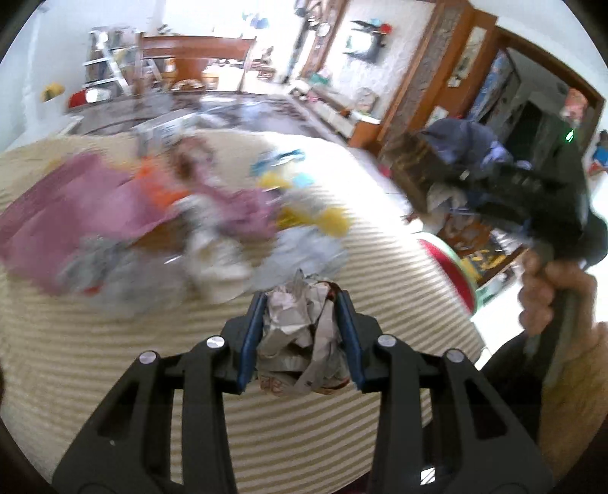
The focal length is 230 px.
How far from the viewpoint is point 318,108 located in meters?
2.94

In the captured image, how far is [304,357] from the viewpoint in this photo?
0.09m

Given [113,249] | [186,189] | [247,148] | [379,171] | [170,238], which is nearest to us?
[113,249]

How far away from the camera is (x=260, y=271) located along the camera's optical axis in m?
0.20

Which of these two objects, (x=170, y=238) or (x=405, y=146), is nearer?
(x=170, y=238)

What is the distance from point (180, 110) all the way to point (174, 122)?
45mm

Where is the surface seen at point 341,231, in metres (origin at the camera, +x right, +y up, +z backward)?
(0.045, 0.008, -0.265)

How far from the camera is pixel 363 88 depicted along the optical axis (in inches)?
103.60

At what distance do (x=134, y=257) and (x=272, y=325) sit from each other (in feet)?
0.38

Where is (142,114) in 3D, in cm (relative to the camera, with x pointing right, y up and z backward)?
(-38.2, 29.6, -40.1)

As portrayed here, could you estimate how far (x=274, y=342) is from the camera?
0.09 m

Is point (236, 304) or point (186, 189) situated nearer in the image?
point (236, 304)

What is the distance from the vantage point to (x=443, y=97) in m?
1.72

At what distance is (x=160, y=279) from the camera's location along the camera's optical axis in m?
0.14

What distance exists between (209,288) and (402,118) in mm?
2731

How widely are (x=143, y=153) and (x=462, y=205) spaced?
415 millimetres

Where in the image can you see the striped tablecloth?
(113, 361)

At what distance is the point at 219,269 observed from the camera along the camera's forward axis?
189mm

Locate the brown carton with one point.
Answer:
(410, 170)

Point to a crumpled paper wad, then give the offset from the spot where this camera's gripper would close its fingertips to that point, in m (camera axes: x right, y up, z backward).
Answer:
(300, 331), offset (-0.001, -0.003, 0.041)
